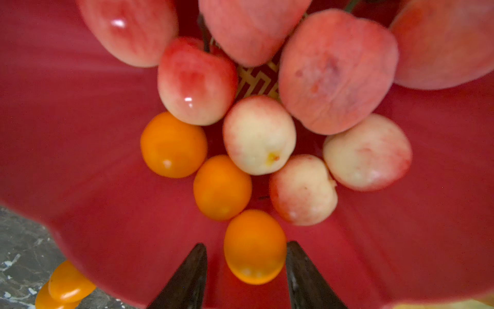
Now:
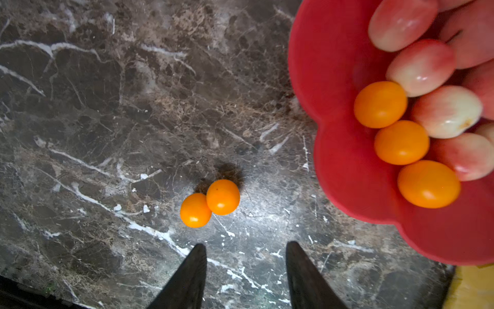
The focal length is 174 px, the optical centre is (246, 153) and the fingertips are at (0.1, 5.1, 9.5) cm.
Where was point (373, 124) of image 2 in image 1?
[171, 174]
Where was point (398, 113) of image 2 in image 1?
[197, 153]
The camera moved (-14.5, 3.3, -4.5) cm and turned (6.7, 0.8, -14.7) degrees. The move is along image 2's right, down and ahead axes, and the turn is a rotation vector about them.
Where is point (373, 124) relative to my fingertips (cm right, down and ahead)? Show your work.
In image 1: (171, 174)
Lens distortion: small
With the camera's turn undone = (171, 174) rotated by (-6.7, -0.8, 14.7) degrees = (161, 174)
Shift in x = 161 - 373 = -212 px
Pixels from centre = 161 - 246 = -85 px
Depth = (focal length · move right - pixels from centre · move ahead) / shift = (174 · (-14.5) - (-85) · (-4.5)) / (-212) = (-2523 - 382.5) / (-212) = -2905.5 / (-212) = 13.7 cm
Right of the camera ≈ 10.1 cm
Down from the camera ≈ -2.1 cm
From the fingertips = (right, down, depth) - fingertips = (10.1, -2.1, 13.7) - (0.1, 5.1, 9.5) = (10.0, -7.2, 4.2) cm
Between the fingers? no
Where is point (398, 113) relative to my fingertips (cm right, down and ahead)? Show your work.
In image 1: (197, 153)
Lens distortion: small
With the camera's turn undone = (197, 153) rotated by (-6.7, -0.8, 14.7) degrees = (193, 160)
Shift in x = 193 - 398 = -205 px
Pixels from centre = 193 - 246 = -53 px
Depth = (focal length · move right - pixels from centre · move ahead) / shift = (174 · (-14.5) - (-53) · (-4.5)) / (-205) = (-2523 - 238.5) / (-205) = -2761.5 / (-205) = 13.5 cm
Right of the camera ≈ 11.9 cm
Down from the camera ≈ -2.9 cm
From the fingertips = (right, down, depth) - fingertips = (11.9, -2.9, 13.5) - (0.1, 5.1, 9.5) = (11.8, -8.0, 4.0) cm
Between the fingers? no
